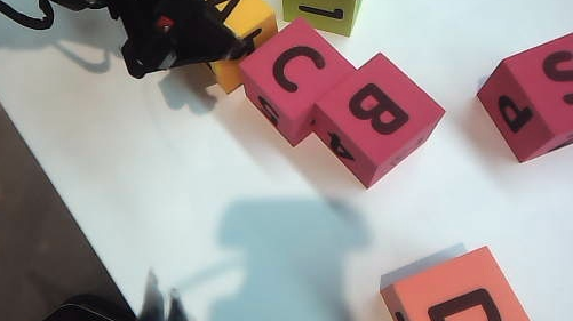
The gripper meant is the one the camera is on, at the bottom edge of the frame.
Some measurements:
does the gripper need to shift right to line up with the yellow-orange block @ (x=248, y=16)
Yes
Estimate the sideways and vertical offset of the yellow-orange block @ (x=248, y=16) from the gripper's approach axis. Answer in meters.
Right: 0.026 m and down: 0.041 m
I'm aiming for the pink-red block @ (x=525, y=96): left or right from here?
Right
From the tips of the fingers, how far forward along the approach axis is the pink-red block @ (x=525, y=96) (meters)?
0.191 m
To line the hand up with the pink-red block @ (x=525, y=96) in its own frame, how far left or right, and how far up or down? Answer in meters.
Right: 0.177 m and down: 0.063 m
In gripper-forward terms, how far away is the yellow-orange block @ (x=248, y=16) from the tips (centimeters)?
25.2 cm
